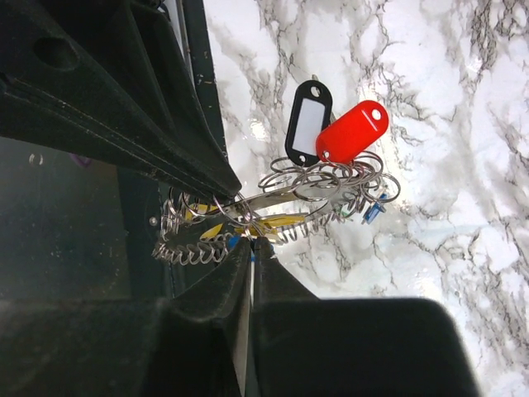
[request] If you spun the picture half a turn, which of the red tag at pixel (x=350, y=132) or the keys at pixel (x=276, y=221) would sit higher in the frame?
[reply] the keys
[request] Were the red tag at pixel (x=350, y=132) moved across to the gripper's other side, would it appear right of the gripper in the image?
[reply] no
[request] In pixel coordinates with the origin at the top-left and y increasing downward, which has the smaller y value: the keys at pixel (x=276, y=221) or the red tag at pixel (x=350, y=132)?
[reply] the red tag
